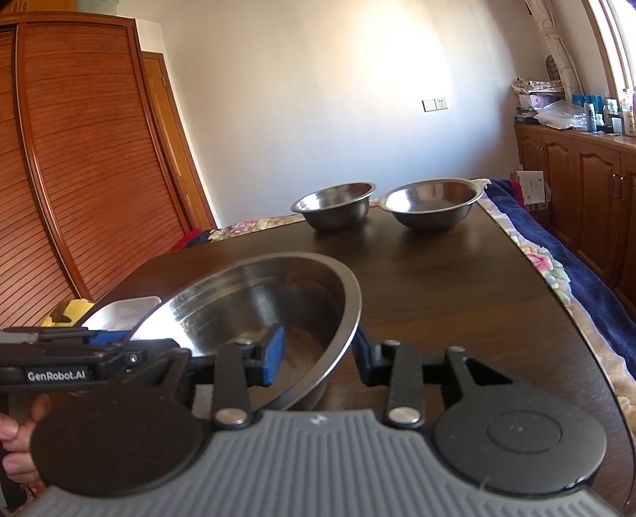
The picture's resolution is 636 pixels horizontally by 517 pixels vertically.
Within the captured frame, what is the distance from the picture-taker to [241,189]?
89.90 inches

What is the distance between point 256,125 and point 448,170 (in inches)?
56.73

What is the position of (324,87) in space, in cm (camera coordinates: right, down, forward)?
(2.0, -121.0, 179.0)

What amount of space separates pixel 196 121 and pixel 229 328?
2.42m

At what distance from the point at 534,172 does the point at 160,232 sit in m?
2.13

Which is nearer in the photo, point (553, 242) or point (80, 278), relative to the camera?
point (553, 242)

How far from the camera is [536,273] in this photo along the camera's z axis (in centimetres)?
20.0

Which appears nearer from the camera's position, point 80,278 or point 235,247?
point 235,247

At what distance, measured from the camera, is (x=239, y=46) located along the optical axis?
1.72 m

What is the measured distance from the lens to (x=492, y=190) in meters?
1.07

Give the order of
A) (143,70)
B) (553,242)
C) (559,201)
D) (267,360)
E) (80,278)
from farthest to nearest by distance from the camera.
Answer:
(559,201), (143,70), (80,278), (553,242), (267,360)

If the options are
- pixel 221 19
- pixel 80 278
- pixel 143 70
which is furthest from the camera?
pixel 221 19

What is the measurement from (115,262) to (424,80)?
2048 mm

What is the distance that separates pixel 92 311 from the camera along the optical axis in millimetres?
413

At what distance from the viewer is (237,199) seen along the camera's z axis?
2.33 m

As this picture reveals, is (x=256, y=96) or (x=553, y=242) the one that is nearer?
(x=553, y=242)

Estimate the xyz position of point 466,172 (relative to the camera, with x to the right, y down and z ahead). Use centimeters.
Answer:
(102.5, -63.1, 184.2)

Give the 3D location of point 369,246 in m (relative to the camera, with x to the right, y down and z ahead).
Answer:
(0.055, -0.017, 0.338)

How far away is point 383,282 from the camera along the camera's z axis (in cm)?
26.2

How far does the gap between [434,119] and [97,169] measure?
1961 mm

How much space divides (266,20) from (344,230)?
84.61 inches

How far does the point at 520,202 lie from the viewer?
103.0 centimetres

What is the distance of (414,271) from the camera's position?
0.870ft
